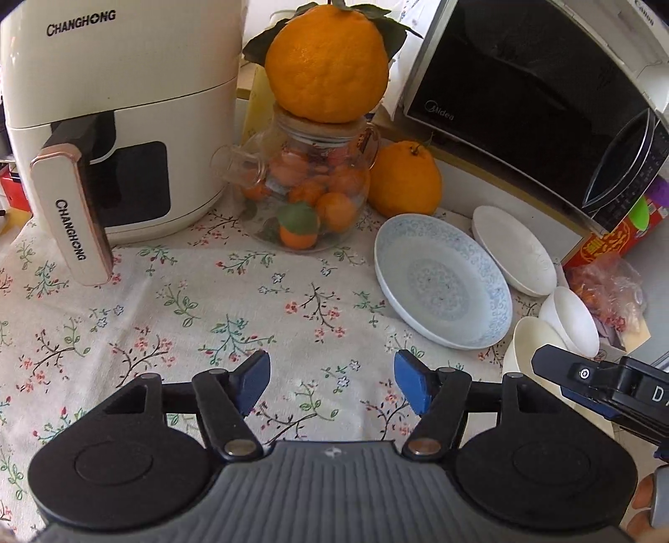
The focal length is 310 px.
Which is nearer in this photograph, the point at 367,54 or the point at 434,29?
the point at 367,54

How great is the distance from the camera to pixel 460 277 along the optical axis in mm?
357

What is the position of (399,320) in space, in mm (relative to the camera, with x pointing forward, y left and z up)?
(296, -66, -36)

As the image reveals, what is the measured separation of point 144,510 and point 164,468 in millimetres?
12

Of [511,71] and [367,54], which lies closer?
[367,54]

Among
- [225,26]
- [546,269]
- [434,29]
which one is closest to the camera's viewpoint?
[225,26]

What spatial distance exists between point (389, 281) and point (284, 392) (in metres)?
0.16

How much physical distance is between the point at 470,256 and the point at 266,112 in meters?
0.31

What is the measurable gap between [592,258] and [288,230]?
82.6 cm

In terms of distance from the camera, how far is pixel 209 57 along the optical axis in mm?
171

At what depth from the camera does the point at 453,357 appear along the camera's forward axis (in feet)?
0.92

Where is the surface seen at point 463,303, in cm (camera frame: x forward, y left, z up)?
(33.4, -15.0, -2.3)

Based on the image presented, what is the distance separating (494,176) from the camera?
1.396 ft

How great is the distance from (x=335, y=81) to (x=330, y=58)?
0.02 metres

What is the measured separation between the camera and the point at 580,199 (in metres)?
0.37

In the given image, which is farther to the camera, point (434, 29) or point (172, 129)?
point (434, 29)

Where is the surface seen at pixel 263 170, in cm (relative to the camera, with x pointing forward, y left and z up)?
(24.5, 5.7, 9.5)

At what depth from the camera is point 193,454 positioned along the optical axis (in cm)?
5.3

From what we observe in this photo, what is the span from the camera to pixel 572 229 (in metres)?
0.47

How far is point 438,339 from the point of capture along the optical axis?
268 mm

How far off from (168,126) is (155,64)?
0.05 metres

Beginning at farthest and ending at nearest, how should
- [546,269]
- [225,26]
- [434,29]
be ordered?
[546,269] → [434,29] → [225,26]

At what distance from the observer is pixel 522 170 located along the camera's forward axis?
363 millimetres
